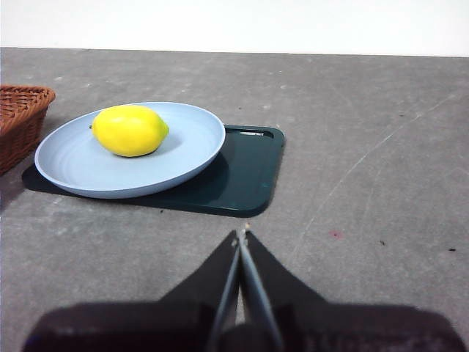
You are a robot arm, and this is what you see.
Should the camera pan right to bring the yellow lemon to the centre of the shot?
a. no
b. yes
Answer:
a.
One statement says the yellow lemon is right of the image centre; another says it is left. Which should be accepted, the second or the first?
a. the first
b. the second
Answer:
b.
